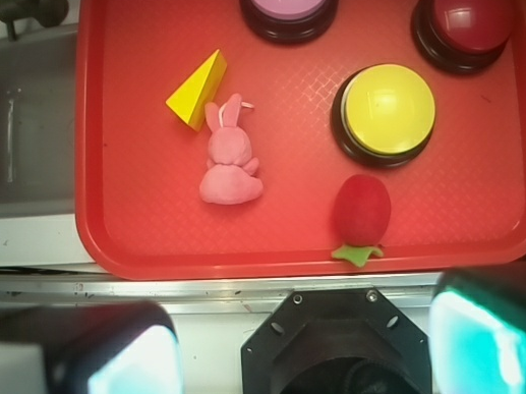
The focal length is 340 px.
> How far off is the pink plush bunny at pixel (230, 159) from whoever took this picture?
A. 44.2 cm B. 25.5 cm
B
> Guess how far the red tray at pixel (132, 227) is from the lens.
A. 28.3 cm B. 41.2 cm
A
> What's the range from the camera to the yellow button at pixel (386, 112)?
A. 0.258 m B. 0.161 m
A
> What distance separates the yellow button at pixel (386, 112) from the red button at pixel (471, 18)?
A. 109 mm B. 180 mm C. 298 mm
A
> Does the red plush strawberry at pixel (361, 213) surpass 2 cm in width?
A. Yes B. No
A
